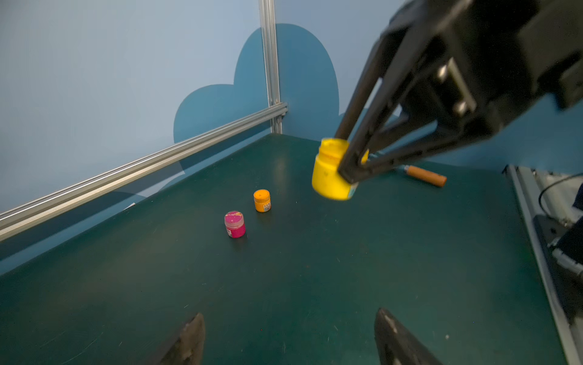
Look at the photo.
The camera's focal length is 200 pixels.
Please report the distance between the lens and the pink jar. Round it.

0.35 meters.

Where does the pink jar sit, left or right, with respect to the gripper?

Left.

